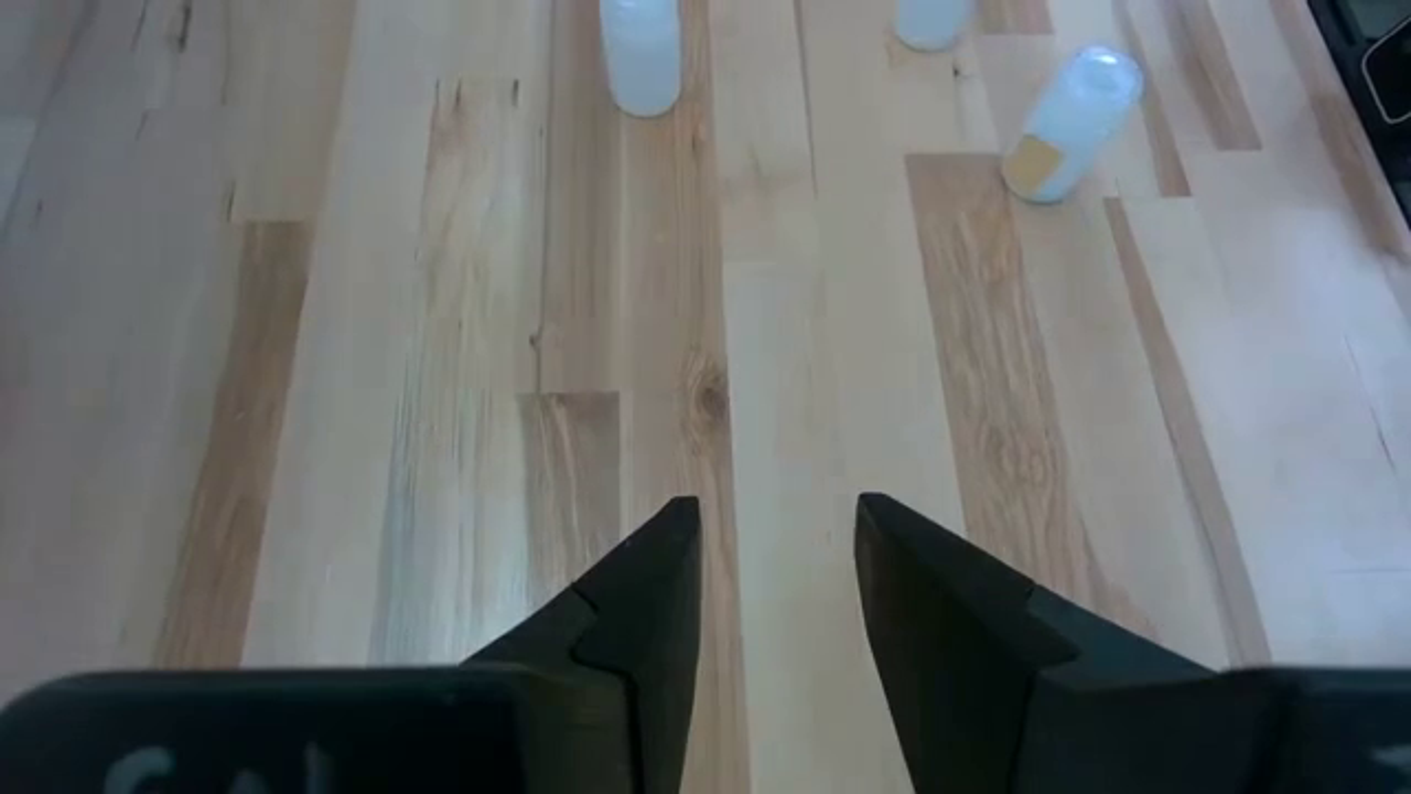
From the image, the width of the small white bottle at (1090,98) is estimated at 1.2 inches.
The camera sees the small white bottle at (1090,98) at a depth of 10.8 inches.
